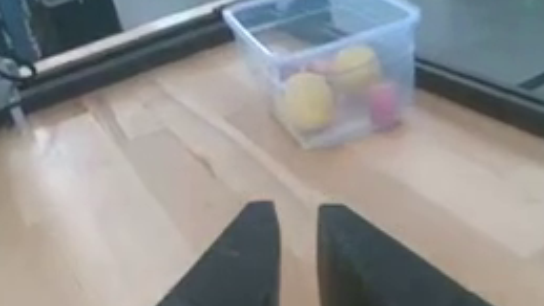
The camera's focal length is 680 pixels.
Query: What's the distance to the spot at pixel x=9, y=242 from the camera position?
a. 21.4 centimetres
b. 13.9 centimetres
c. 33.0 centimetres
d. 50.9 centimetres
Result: d
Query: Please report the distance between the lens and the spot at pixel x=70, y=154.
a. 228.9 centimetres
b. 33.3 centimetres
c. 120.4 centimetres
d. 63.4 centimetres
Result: d
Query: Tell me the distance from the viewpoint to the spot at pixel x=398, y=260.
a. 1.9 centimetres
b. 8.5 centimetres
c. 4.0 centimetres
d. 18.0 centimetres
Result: b
